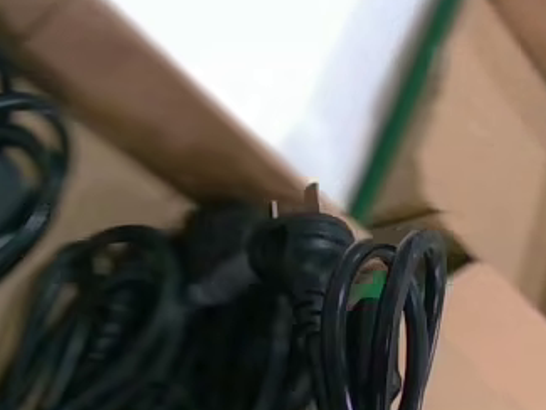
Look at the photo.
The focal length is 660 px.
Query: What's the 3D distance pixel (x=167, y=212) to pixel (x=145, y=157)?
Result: 2.7 cm.
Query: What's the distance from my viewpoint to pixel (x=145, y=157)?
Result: 28.9 cm.
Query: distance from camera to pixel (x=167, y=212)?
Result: 29.9 cm.
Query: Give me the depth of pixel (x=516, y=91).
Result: 49.5 cm.
